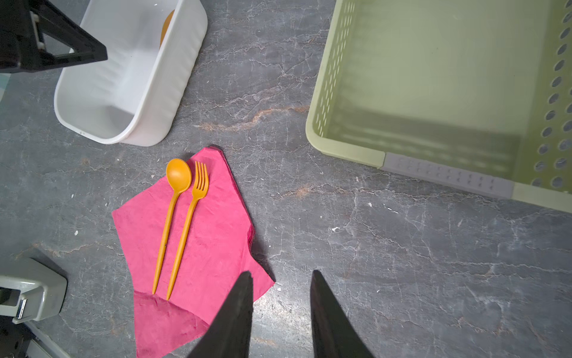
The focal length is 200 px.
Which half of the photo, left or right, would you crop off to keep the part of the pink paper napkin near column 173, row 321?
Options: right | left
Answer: right
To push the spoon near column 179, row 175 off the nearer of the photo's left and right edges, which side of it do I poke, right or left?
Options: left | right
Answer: right
